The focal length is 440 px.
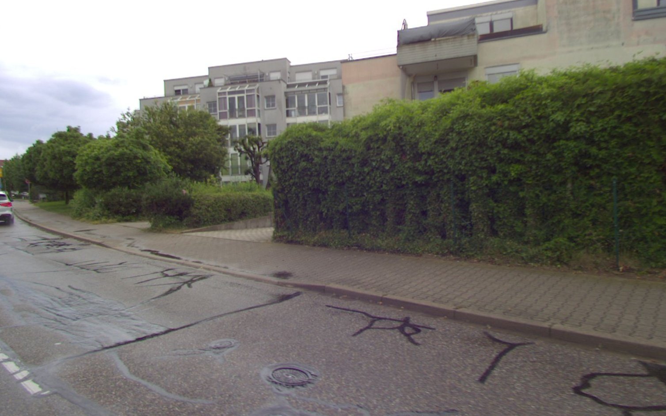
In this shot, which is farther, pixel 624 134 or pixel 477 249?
pixel 477 249

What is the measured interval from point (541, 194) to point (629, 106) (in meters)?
1.74

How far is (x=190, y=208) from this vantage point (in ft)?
49.7

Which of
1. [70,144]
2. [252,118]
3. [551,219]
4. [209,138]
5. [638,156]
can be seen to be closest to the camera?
[638,156]

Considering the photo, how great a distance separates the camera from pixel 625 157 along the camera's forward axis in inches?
264

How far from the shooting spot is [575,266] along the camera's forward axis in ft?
22.4

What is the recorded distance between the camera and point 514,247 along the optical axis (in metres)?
7.48

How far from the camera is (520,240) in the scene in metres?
7.76

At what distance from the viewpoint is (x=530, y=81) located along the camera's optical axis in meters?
7.67

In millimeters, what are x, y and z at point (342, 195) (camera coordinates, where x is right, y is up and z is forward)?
(202, 278, 9875)

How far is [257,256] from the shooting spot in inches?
375

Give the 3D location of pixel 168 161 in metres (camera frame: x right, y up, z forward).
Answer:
(-10.68, 2.95, 28.03)

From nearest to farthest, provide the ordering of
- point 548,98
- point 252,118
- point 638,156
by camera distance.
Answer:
1. point 638,156
2. point 548,98
3. point 252,118

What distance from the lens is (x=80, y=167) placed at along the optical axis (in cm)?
2091

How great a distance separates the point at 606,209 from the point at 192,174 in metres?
27.9

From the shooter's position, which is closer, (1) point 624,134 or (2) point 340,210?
(1) point 624,134

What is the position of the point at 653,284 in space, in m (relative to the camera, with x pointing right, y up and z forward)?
(4.16, -0.96, 6.00)

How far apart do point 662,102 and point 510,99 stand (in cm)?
218

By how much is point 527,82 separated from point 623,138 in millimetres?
1789

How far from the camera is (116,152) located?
20.5 metres

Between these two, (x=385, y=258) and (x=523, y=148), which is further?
(x=385, y=258)

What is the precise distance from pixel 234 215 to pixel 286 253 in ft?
26.8

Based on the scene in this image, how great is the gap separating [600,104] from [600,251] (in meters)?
2.13
